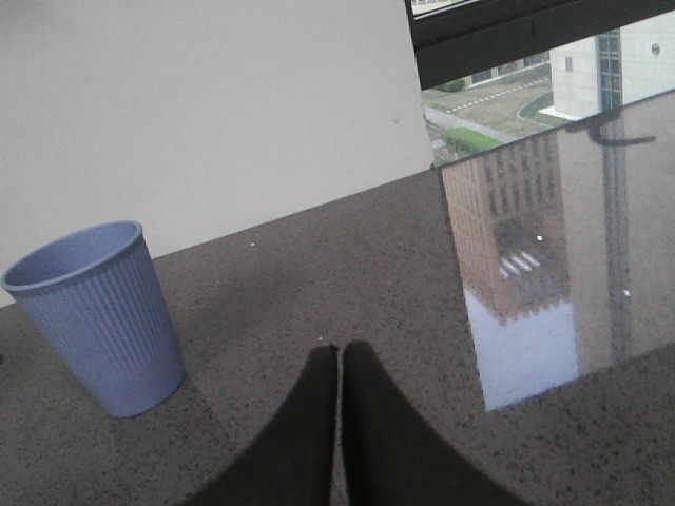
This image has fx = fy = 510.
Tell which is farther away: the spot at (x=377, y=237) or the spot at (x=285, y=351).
The spot at (x=377, y=237) sits farther back.
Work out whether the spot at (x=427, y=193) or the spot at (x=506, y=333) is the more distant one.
The spot at (x=427, y=193), it's more distant.
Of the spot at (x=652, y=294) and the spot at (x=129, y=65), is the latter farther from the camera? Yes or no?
Yes
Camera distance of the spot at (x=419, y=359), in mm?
Roughly 314 millimetres from the viewpoint.
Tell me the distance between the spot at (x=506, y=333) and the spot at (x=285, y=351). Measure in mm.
Approximately 147 millimetres.
